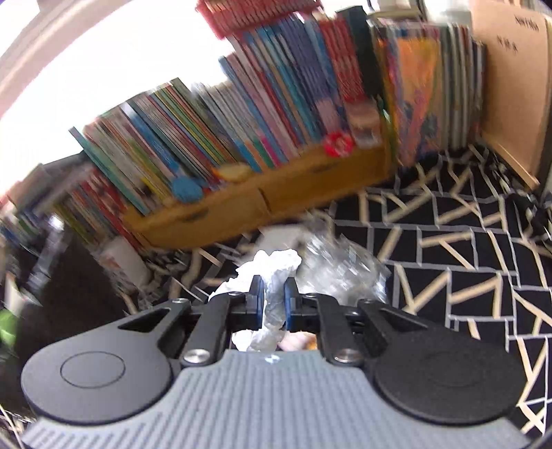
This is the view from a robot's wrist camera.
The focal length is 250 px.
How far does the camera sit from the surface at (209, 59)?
0.350 metres from the camera.
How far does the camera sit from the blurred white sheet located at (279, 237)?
0.413 metres from the camera.
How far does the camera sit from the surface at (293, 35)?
0.320 metres from the camera.
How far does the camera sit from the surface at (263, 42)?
0.320 metres from the camera.
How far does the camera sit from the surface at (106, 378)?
0.040 metres from the camera.
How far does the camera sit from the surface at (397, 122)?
0.356 metres from the camera.
